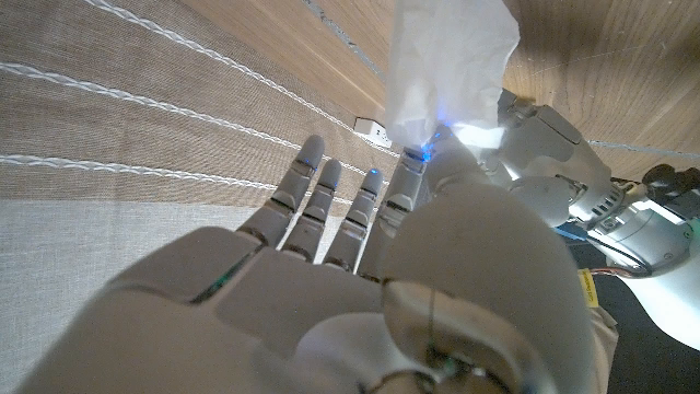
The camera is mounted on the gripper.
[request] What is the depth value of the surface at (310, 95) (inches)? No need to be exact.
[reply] About 23 inches.
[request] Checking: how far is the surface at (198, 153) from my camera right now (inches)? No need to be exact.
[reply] About 18 inches.
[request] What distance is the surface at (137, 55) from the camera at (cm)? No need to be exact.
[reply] About 37 centimeters.
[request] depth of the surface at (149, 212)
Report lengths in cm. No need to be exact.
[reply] About 43 centimeters.
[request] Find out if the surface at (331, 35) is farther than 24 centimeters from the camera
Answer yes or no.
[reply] Yes.
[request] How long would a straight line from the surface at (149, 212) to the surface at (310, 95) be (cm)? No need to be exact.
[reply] About 40 centimeters.
